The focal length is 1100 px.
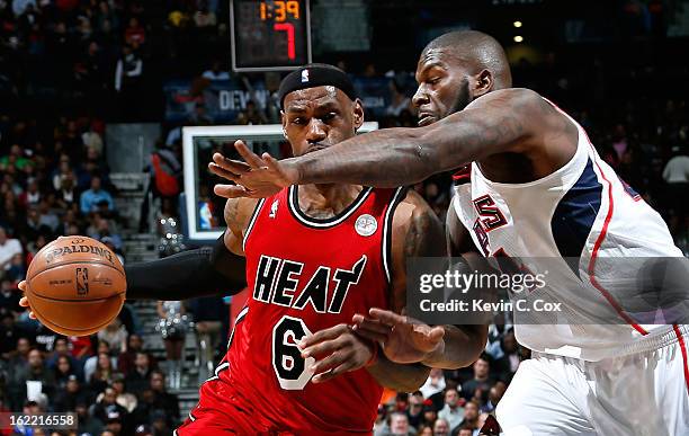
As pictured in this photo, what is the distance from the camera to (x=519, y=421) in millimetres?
4016

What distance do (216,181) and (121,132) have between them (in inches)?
350

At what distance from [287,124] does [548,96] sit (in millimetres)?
14611

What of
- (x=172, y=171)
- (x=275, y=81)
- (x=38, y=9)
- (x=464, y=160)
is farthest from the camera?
(x=38, y=9)

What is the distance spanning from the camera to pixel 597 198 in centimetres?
376

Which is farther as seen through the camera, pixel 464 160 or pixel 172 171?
pixel 172 171

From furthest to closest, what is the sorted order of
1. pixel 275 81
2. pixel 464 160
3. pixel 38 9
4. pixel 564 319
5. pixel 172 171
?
pixel 38 9 → pixel 172 171 → pixel 275 81 → pixel 564 319 → pixel 464 160

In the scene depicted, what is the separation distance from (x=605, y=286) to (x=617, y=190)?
339mm

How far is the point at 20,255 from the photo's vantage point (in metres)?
14.7

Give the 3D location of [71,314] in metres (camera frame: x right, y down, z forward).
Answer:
(-1.09, 0.39, 4.42)

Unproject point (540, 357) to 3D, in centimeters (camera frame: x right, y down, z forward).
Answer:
(74, 53, 416)

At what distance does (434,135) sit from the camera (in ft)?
10.3

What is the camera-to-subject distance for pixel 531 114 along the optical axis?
11.3ft

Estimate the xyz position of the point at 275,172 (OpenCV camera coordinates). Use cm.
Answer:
(-18, -12, 288)

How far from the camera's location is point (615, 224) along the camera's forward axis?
3.80 meters

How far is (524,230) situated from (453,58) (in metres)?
0.69

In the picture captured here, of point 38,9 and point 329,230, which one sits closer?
point 329,230

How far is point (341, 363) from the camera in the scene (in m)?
3.46

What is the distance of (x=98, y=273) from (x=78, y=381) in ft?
28.2

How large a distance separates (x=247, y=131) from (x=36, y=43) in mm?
11249

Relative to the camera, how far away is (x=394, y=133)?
10.2ft

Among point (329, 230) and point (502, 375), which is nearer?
point (329, 230)

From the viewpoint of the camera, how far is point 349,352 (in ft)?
11.3
